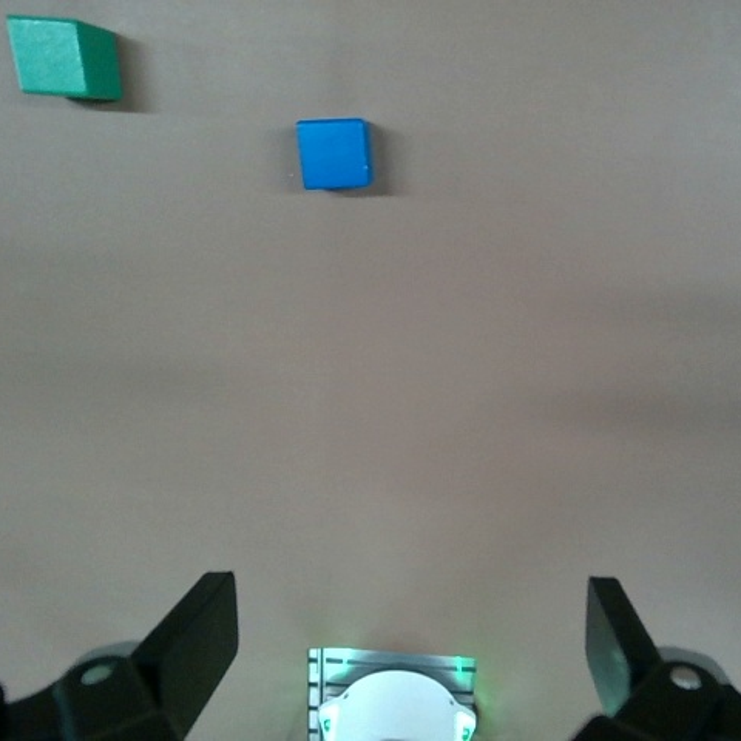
| EE-frame vertical error the blue block at (x=335, y=145) | up by 19.7 cm |
| the blue block at (x=335, y=145) horizontal offset from tool tip | left by 7.9 cm |
| jaw tips to the blue block at (x=335, y=145) forward along the approach axis | 31.4 cm |
